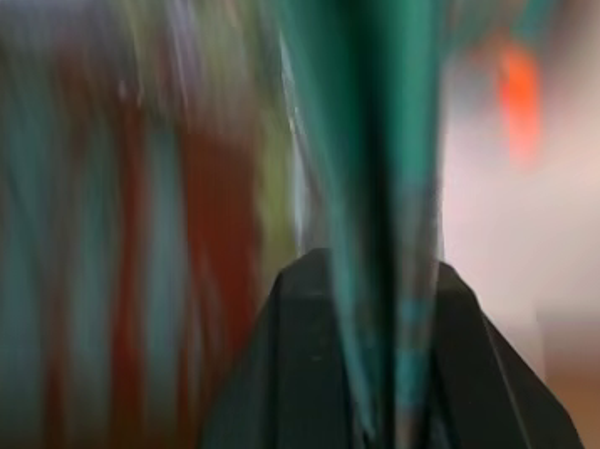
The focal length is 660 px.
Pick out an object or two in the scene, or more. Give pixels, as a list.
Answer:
- book (371, 66)

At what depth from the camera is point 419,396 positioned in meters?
0.066

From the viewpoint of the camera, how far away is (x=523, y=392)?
0.216 ft

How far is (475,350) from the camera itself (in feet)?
0.224

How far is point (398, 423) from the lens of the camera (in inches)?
2.57

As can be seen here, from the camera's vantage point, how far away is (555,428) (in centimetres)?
6.4
